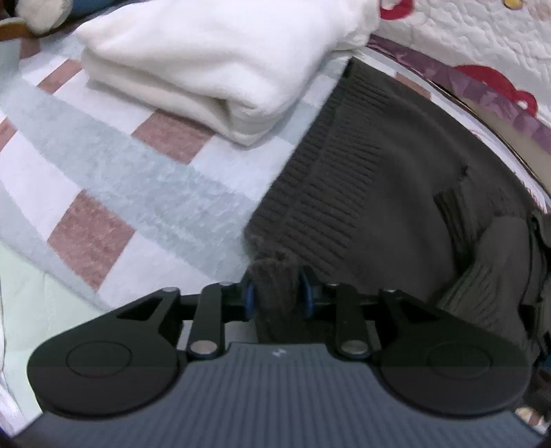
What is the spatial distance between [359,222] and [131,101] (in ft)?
0.803

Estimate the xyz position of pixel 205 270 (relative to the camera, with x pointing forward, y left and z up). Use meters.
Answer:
(0.163, 0.048, -0.039)

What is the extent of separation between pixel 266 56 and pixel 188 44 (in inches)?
2.64

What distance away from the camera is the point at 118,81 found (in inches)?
7.66

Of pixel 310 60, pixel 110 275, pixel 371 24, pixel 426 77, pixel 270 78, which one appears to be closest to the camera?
pixel 110 275

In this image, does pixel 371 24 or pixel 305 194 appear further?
pixel 371 24

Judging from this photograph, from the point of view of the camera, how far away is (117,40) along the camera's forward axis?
162mm

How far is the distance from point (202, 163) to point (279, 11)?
0.593ft

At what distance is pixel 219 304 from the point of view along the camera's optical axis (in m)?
0.085

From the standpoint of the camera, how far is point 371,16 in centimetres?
28.3

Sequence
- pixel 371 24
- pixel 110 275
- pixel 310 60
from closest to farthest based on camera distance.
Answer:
pixel 110 275 < pixel 310 60 < pixel 371 24

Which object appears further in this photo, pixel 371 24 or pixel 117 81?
pixel 371 24

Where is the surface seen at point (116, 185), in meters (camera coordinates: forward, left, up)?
(0.176, 0.129, 0.020)

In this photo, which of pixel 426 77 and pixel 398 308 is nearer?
pixel 398 308

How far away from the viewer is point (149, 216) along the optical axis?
17.1 centimetres

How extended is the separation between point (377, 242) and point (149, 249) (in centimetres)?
16.5

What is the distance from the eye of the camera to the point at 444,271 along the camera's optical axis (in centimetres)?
17.9

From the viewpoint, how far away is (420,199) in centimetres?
20.2

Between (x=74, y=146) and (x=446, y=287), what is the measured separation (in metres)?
0.358

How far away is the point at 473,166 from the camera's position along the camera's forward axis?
23.7 cm

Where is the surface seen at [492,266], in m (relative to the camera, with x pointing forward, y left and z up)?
(0.149, -0.175, -0.045)

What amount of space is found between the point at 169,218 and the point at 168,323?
4.42 inches

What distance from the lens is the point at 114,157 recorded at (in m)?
0.186
